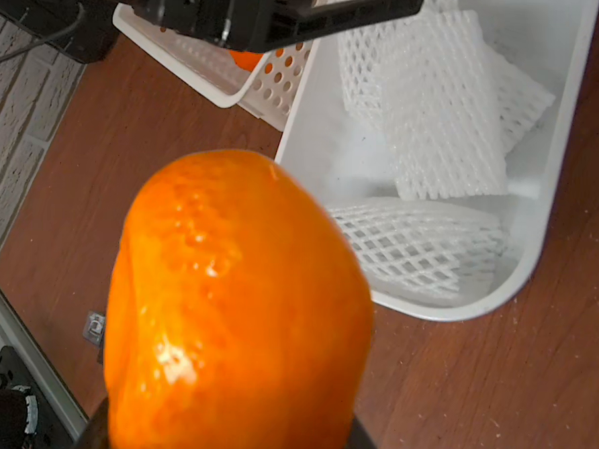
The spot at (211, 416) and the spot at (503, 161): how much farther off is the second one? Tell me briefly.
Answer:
Something like 7.9in.
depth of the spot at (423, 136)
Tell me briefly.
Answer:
It's about 11.1in away.
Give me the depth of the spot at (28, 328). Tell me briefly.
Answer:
Maybe 21.0in.
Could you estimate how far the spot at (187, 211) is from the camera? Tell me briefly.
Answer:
Depth: 3.0in.
